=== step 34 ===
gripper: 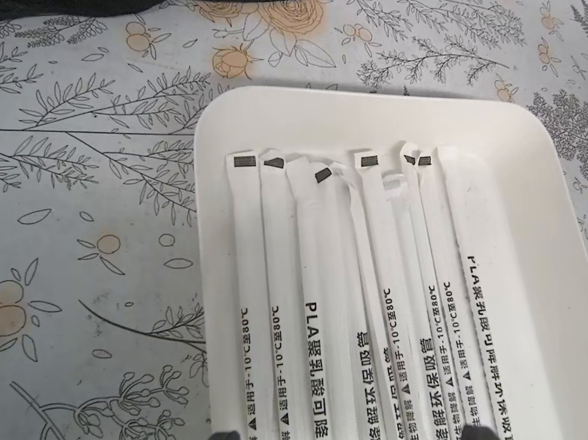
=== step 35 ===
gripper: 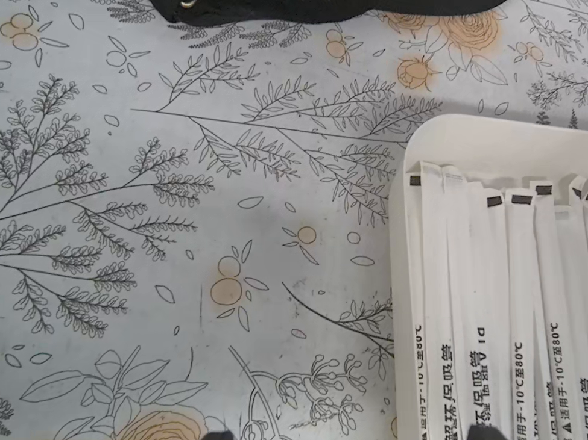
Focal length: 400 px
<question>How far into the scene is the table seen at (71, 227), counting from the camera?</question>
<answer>Roughly 17.5 centimeters from the viewpoint.</answer>
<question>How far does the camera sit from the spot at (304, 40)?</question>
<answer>About 21.0 centimeters.</answer>
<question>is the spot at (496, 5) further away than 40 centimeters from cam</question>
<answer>No</answer>
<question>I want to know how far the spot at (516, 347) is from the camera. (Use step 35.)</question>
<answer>It's roughly 17.7 centimeters from the lens.</answer>
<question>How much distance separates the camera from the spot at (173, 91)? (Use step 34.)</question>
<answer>That's 20.7 centimeters.</answer>
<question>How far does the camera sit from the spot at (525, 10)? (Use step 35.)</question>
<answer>23.6 centimeters.</answer>
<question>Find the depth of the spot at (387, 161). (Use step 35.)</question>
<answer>That's 20.1 centimeters.</answer>
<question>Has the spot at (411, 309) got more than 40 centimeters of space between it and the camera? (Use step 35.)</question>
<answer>No</answer>
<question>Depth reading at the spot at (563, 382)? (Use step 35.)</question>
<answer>Depth: 17.6 centimeters.</answer>
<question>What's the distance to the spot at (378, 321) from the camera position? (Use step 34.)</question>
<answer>18.9 centimeters from the camera.</answer>
